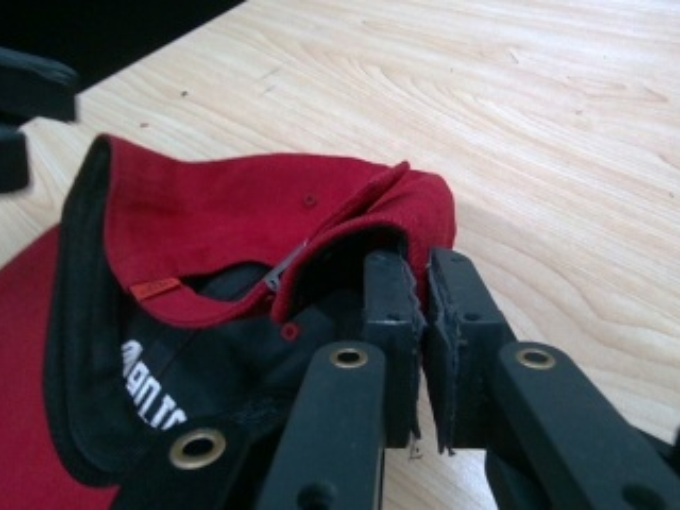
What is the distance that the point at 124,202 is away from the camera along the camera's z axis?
231 millimetres

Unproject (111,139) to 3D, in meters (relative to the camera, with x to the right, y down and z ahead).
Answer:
(-0.111, -0.057, 0.234)

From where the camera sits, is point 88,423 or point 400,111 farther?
point 400,111

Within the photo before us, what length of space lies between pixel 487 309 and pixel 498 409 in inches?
0.70

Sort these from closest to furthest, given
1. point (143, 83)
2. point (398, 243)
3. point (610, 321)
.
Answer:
point (398, 243)
point (610, 321)
point (143, 83)

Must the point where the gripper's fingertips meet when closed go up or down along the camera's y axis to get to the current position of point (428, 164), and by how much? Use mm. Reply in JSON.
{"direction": "up", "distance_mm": 59}

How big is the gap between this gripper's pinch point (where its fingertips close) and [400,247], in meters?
0.018

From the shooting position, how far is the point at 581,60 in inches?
11.79

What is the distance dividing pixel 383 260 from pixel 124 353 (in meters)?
0.154

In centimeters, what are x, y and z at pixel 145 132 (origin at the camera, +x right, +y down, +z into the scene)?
(-14.7, -9.3, 36.1)

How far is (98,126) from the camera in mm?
385

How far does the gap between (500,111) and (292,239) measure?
16.0cm

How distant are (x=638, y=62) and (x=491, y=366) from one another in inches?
12.02

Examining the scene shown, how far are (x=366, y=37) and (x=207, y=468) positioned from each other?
0.393 metres

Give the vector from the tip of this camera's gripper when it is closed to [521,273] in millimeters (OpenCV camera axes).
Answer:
(66, 2, 93)

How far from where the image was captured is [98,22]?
1.827 ft

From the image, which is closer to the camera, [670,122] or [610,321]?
[610,321]

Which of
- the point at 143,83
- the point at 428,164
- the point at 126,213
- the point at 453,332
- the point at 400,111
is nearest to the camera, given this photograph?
the point at 453,332

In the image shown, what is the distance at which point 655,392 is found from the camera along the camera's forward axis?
0.523ft

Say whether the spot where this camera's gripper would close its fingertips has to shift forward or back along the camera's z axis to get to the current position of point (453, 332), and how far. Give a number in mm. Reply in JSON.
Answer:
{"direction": "back", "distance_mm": 31}

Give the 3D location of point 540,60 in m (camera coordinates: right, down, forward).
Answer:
(0.140, -0.135, 0.310)

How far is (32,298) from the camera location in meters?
0.253

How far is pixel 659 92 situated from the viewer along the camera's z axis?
0.861 ft

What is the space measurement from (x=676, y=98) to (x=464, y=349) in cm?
27.3

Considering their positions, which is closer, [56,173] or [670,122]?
[670,122]

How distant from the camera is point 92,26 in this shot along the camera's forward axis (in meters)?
0.557

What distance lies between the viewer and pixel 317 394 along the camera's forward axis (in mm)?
64
